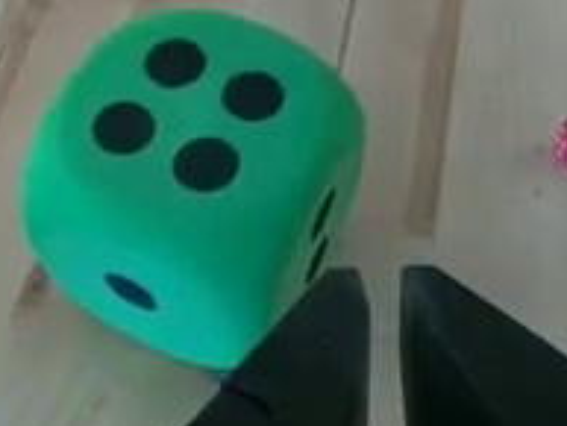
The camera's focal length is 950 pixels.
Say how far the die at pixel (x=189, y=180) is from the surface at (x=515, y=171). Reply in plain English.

Best guess: 14.6 centimetres.

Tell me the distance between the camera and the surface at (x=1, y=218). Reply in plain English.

Approximately 33.1 centimetres.

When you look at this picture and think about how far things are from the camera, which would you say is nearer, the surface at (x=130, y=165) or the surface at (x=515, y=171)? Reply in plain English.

The nearer one is the surface at (x=130, y=165).

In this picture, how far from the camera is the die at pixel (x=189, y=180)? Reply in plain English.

24.7 centimetres.

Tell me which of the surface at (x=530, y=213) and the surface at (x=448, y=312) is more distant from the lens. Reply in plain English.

It would be the surface at (x=530, y=213).

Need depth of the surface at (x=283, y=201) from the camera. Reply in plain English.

Depth: 24.8 centimetres.

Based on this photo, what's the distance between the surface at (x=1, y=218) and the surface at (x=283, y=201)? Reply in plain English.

About 12.8 centimetres.

